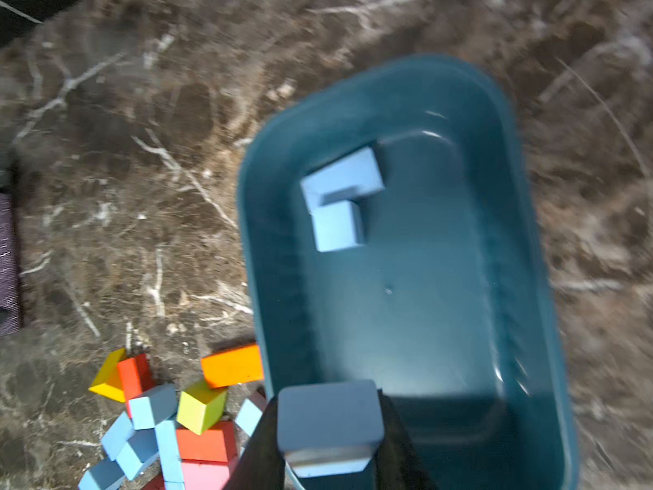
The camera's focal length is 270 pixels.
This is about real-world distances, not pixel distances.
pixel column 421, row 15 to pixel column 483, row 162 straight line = 0.121 m
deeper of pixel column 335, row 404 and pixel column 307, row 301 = pixel column 307, row 301
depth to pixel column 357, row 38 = 0.225 m
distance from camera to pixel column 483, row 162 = 0.172 m
